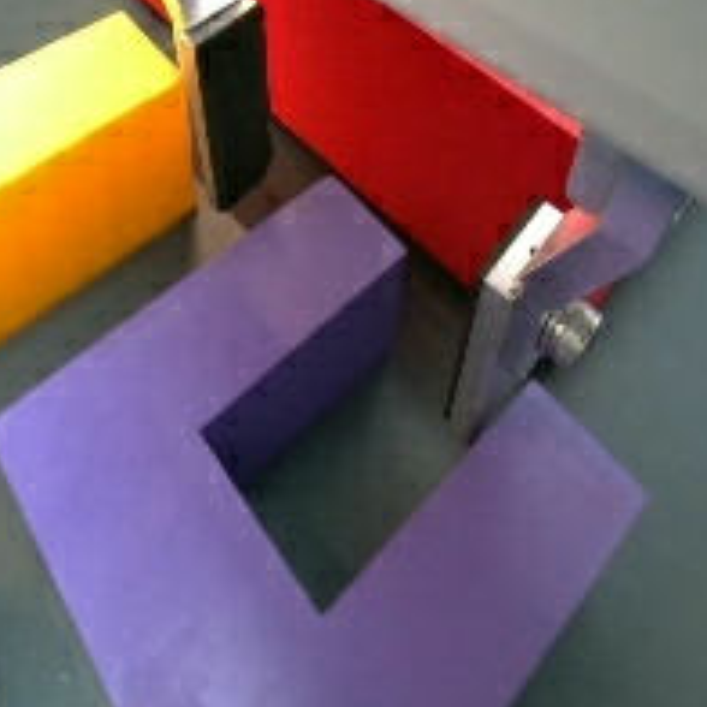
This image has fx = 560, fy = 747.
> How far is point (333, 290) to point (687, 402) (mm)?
110 millimeters.
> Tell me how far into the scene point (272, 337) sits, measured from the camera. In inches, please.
5.2 inches.
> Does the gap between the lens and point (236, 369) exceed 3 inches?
Yes.
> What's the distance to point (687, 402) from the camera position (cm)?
17.2 centimeters.
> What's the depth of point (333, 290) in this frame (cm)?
14.1 centimeters.
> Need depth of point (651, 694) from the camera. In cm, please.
13.0 centimeters.
